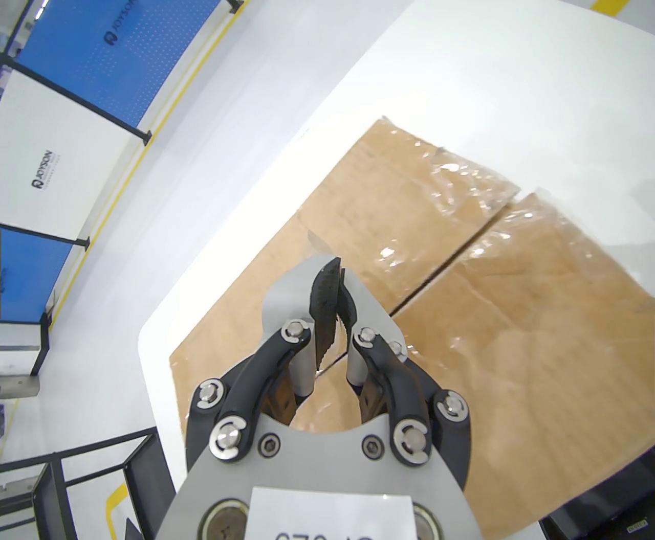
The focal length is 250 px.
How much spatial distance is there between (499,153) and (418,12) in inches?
12.22

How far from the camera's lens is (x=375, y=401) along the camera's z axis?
78 millimetres

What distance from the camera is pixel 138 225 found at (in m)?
2.07

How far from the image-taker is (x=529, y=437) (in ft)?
0.37

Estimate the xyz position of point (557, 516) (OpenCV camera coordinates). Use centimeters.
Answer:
(21.4, 21.6, 18.3)

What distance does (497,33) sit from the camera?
12.03 inches

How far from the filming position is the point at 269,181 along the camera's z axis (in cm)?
46.9

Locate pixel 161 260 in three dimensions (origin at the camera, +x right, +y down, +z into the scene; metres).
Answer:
(-1.153, -0.111, 1.781)

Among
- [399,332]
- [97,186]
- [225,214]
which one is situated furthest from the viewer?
[97,186]

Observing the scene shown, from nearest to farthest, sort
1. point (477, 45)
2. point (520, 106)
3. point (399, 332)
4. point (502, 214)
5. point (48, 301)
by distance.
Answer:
point (399, 332) < point (502, 214) < point (520, 106) < point (477, 45) < point (48, 301)

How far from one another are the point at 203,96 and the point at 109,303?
1944 millimetres

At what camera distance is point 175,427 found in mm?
470

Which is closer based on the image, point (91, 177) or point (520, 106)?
point (520, 106)

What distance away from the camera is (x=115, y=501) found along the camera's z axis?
65.05 inches

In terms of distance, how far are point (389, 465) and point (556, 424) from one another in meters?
0.12

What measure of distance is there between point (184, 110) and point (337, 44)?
1473mm

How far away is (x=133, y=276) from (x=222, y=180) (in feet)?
3.76

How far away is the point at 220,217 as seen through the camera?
1522 mm

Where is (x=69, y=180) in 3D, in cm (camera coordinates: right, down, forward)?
(-231.0, -88.0, 211.5)

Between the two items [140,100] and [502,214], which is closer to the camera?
[502,214]

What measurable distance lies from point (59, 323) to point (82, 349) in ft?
3.07

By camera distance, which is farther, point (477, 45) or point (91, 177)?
point (91, 177)

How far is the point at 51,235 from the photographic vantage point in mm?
2311
